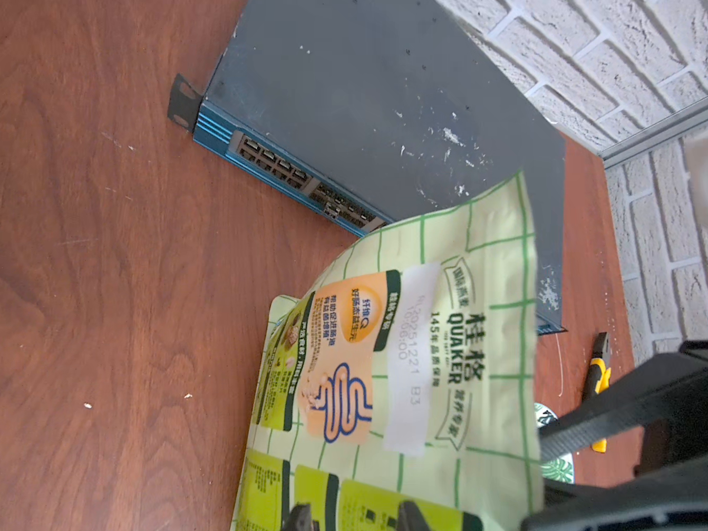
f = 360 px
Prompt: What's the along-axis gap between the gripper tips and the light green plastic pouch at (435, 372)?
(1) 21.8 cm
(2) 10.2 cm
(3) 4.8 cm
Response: 3

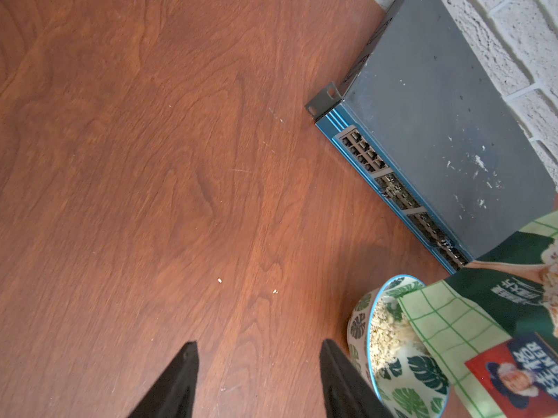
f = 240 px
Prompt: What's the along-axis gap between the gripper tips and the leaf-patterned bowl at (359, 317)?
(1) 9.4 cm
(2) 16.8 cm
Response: 1

